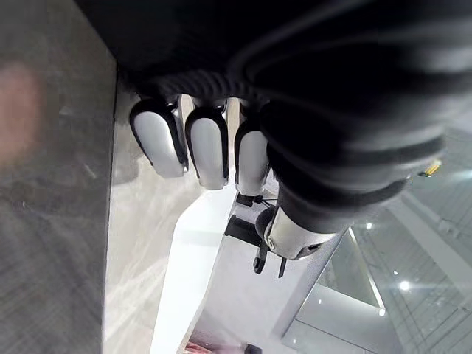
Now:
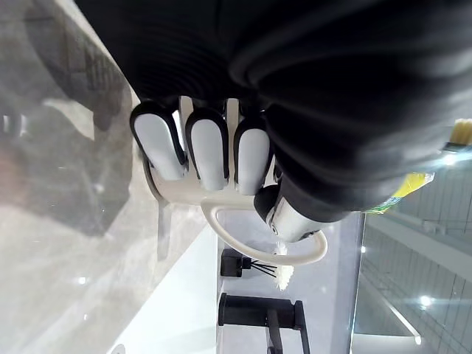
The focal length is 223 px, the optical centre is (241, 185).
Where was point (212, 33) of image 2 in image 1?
on the gripper
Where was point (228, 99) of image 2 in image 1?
on the gripper
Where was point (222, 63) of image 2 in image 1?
on the gripper
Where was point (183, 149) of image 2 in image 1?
on the gripper
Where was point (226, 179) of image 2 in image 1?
on the gripper
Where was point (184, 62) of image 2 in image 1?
on the gripper
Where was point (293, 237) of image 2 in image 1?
on the gripper
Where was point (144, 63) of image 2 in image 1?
on the gripper
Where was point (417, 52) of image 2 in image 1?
on the gripper
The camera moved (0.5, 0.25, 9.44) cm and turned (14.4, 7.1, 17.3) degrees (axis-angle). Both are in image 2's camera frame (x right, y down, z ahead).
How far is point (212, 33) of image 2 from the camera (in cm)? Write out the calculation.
Match in image 1: it moves with the camera, so can't triangulate
Depth: about 5.8 cm
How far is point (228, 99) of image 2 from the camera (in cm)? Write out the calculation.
Match in image 1: it moves with the camera, so can't triangulate
Depth: about 9.1 cm
